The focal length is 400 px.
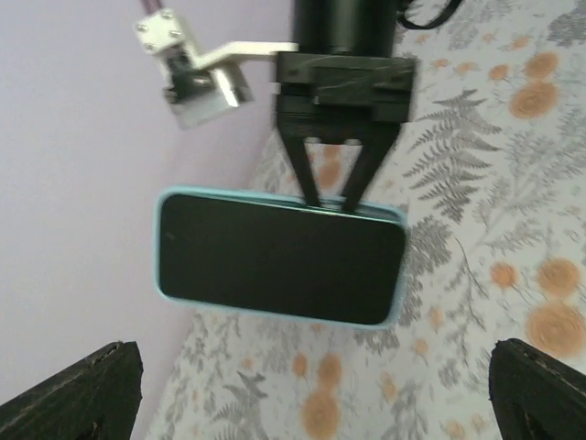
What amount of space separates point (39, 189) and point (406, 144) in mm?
408

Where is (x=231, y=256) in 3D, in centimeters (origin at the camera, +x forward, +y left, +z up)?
(24.1, 3.7, -2.2)

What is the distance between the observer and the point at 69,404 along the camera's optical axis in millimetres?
70

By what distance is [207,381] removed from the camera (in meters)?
0.501

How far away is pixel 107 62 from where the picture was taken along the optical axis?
1.547ft

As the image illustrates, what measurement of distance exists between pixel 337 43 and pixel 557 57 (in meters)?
0.303

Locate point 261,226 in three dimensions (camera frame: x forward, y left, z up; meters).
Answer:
(0.235, 0.018, -0.004)

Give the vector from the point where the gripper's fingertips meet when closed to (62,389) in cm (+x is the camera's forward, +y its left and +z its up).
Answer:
(-2.6, 4.5, 0.5)

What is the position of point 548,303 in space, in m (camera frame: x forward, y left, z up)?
(0.291, -0.193, -0.063)

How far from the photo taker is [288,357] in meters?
0.433

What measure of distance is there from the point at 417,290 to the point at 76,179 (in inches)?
15.50

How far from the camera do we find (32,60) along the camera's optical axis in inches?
16.53

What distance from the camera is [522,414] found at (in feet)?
0.261

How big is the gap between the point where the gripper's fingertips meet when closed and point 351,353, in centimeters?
30.9

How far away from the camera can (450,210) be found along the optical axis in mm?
377

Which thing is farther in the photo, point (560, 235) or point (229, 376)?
point (229, 376)

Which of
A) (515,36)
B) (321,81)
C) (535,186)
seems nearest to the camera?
(321,81)

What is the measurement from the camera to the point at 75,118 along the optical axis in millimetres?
454

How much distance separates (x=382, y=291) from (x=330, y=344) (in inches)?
7.30

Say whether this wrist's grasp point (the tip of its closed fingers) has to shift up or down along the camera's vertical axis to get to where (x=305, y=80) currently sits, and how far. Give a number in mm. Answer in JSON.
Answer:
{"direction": "up", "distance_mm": 96}

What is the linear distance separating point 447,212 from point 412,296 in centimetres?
8.8

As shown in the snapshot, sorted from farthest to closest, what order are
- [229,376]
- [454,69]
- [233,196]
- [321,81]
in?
1. [229,376]
2. [454,69]
3. [233,196]
4. [321,81]

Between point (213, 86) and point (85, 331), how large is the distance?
402 millimetres

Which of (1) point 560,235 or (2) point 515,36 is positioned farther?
(2) point 515,36

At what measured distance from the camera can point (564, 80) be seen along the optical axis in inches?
13.91

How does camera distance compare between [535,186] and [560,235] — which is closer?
[560,235]

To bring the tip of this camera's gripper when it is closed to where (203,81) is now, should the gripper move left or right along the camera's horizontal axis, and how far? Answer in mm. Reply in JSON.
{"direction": "left", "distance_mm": 51}
